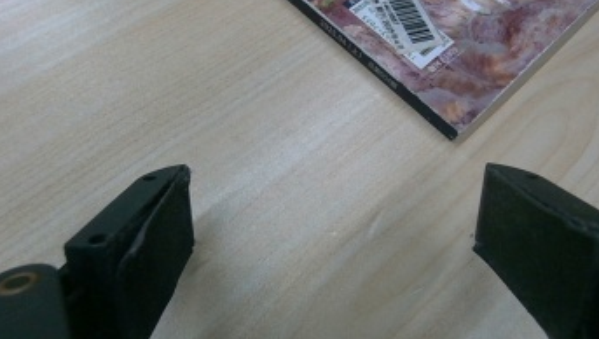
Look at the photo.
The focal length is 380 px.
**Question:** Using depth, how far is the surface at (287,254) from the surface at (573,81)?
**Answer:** 12.4 cm

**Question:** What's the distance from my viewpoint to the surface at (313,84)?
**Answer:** 13.1 cm

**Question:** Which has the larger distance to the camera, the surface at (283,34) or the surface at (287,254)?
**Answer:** the surface at (283,34)

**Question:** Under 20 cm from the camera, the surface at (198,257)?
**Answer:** yes

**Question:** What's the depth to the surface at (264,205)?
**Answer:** 11.4 cm

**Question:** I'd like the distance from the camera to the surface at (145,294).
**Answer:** 7.0 cm

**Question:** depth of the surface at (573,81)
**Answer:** 13.8 cm

